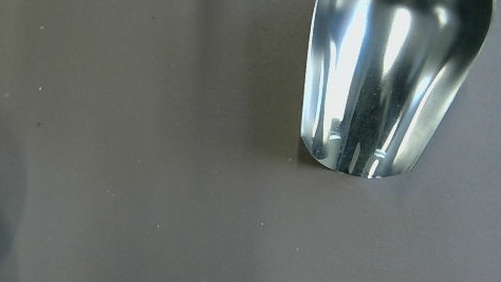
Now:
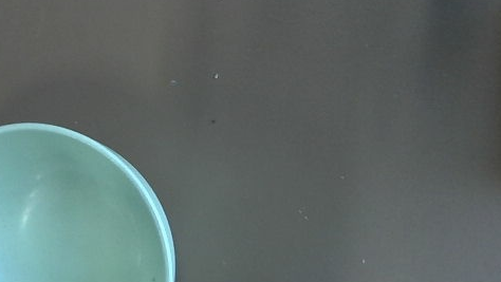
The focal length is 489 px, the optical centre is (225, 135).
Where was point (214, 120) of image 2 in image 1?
[39, 123]
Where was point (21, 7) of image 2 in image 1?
out of view
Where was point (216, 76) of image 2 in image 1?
[40, 88]
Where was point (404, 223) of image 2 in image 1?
[187, 193]
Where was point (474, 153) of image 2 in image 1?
[234, 134]
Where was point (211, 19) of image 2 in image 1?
[35, 44]
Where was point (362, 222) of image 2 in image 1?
[155, 195]
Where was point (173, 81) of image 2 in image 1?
[7, 94]
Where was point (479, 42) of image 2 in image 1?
[232, 51]
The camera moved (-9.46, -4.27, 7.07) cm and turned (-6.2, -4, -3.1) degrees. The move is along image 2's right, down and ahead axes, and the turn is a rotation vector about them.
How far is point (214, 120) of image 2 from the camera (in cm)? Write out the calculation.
In image 1: (39, 123)
Lens distortion: small
Corrected for the turn = (39, 123) rotated by (6.2, 4, 3.1) degrees = (78, 62)
Parallax in x = 78 − 214 = -136 px
Pixels from centre = 78 − 225 = -147 px
Depth = (focal length × move right − pixels from centre × move ahead) / parallax = (489 × (-9.46) − (-147) × 7.07) / (-136) = (-4625.94 − (-1039.29)) / (-136) = -3586.65 / (-136) = 26.4 cm
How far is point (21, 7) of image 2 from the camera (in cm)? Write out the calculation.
In image 1: out of view, so can't triangulate
Estimated depth ≈ 28.2 cm
